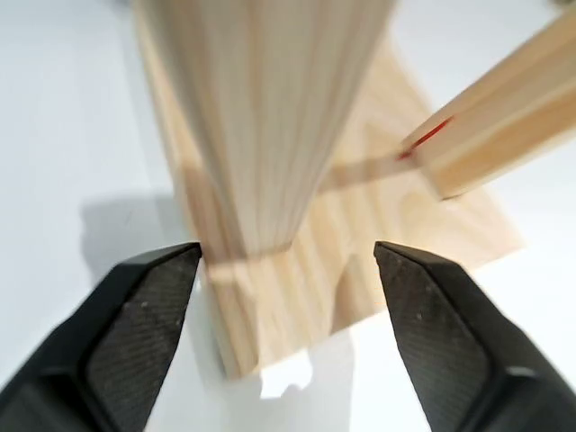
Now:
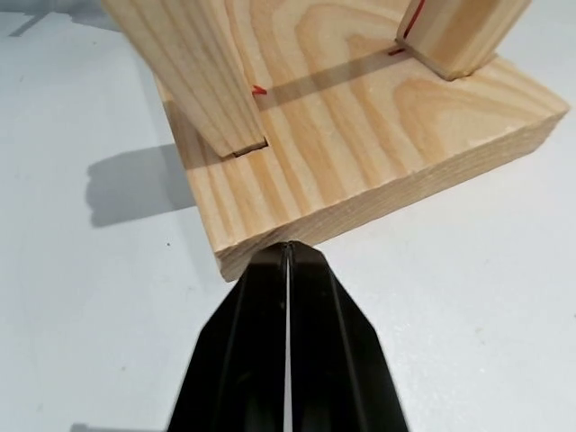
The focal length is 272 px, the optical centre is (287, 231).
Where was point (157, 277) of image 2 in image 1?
[97, 256]
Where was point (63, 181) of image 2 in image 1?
[23, 131]
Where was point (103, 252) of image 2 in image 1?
[49, 216]
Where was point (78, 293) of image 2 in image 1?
[13, 250]
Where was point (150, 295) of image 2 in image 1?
[87, 271]
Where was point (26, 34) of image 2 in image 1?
out of view
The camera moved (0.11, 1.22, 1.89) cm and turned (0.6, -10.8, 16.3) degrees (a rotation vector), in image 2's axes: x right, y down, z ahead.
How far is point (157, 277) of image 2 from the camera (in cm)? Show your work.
In image 1: (97, 256)
Lens distortion: small
Corrected for the turn = (97, 256) rotated by (-0.6, 10.8, -16.3) degrees = (177, 297)
Disparity in x = 177 - 157 = 20 px
Pixels from centre = 177 - 287 = -110 px
Depth = (focal length * move right - pixels from centre * move ahead) / disparity = (272 * 0.11 - (-110) * 1.89) / 20 = (29.92 - (-207.9)) / 20 = 237.82 / 20 = 11.9 cm
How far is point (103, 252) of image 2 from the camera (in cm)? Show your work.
In image 1: (49, 216)
Lens distortion: small
Corrected for the turn = (49, 216) rotated by (-0.6, 10.8, -16.3) degrees = (132, 273)
Disparity in x = 132 - 103 = 29 px
Pixels from centre = 132 - 287 = -155 px
Depth = (focal length * move right - pixels from centre * move ahead) / disparity = (272 * 0.11 - (-155) * 1.89) / 29 = (29.92 - (-292.95)) / 29 = 322.87 / 29 = 11.1 cm
